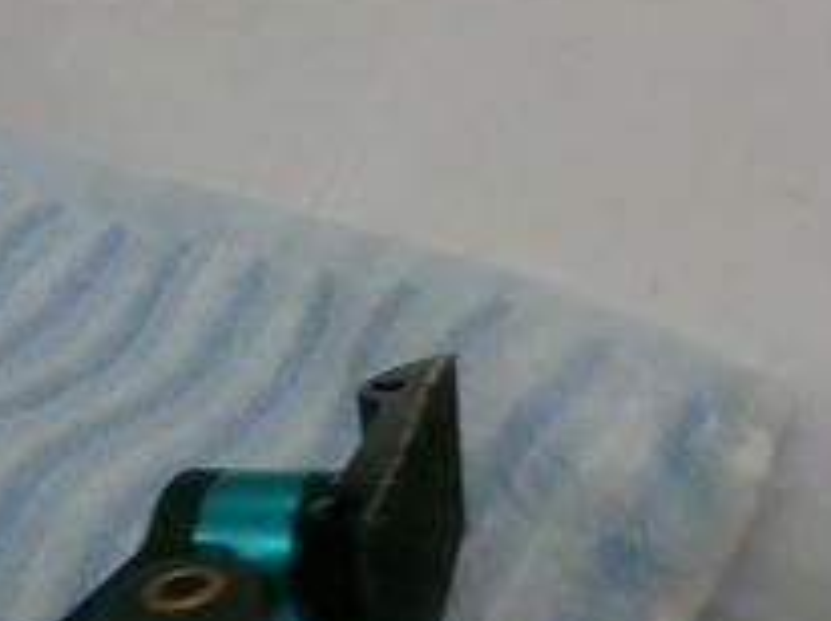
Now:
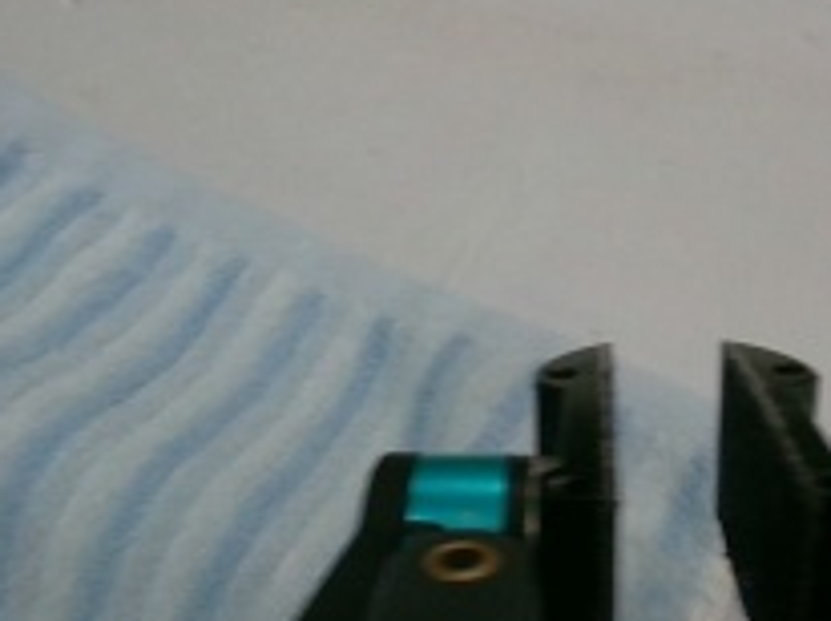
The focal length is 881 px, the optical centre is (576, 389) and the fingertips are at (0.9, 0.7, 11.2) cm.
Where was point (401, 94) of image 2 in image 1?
[267, 10]
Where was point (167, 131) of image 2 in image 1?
[14, 84]
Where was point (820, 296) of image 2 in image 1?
[756, 176]
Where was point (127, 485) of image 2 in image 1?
[3, 488]
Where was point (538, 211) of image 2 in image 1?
[428, 120]
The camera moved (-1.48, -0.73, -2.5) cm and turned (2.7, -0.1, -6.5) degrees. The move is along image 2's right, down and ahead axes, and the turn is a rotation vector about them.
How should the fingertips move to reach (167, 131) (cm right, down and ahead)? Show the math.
Same point in image 1: (14, 84)
Lens distortion: small
Corrected for the turn = (14, 84) rotated by (-2.7, 0.1, 6.5) degrees = (61, 70)
Shift in x = 61 − 167 = -106 px
Pixels from centre = 61 − 576 = -515 px
Depth = (focal length × move right − pixels from centre × move ahead) / shift = (881 × (-1.48) − (-515) × (-2.5)) / (-106) = (-1303.88 − 1287.5) / (-106) = -2591.38 / (-106) = 24.4 cm
Right of the camera = (x − centre x) × depth / focal length = (167 − 576) × 24.4 / 881 = -11.3 cm
Down from the camera = (y − centre y) × depth / focal length = (131 − 389) × 24.4 / 881 = -7.1 cm
Offset = (right, down, depth) − fingertips = (-11.3, -7.1, 24.4) − (0.9, 0.7, 11.2) = (-12.2, -7.8, 13.2) cm
Is that point where the fingertips would close? no
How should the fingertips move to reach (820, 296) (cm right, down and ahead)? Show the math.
Same point in image 1: (756, 176)
Lens distortion: small
Corrected for the turn = (756, 176) rotated by (-2.7, 0.1, 6.5) degrees = (776, 241)
Shift in y = 241 − 296 = -55 px
Pixels from centre = 241 − 389 = -148 px
Depth = (focal length × move down − pixels from centre × move ahead) / shift = (881 × (-0.73) − (-148) × (-2.5)) / (-55) = (-643.13 − 370) / (-55) = -1013.13 / (-55) = 18.4 cm
Right of the camera = (x − centre x) × depth / focal length = (820 − 576) × 18.4 / 881 = 5.1 cm
Down from the camera = (y − centre y) × depth / focal length = (296 − 389) × 18.4 / 881 = -1.9 cm
Offset = (right, down, depth) − fingertips = (5.1, -1.9, 18.4) − (0.9, 0.7, 11.2) = (4.2, -2.6, 7.2) cm
Is that point where the fingertips would close? no
